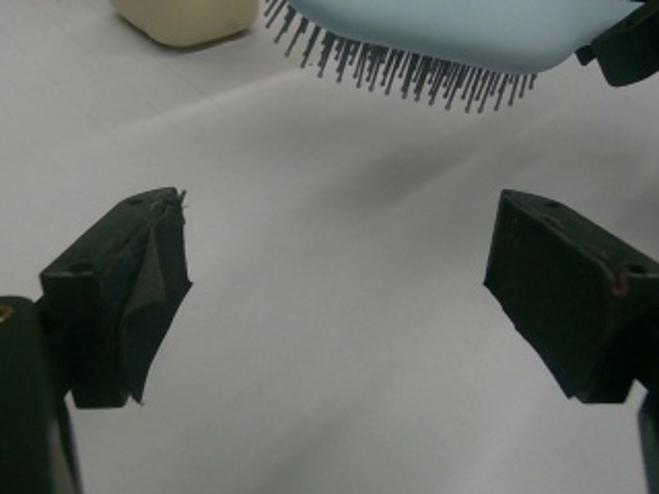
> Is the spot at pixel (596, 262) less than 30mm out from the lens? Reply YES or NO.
NO
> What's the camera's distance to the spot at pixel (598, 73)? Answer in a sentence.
In this image, the depth of the spot at pixel (598, 73) is roughly 374mm.
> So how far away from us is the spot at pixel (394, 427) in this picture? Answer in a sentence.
The scene depth at the spot at pixel (394, 427) is 152mm.
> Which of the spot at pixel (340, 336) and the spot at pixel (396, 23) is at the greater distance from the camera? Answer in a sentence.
In terms of distance to the camera, between the spot at pixel (340, 336) and the spot at pixel (396, 23) the larger belongs to the spot at pixel (340, 336).
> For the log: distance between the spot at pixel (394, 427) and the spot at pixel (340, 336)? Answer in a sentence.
The distance separating the spot at pixel (394, 427) and the spot at pixel (340, 336) is roughly 37mm.
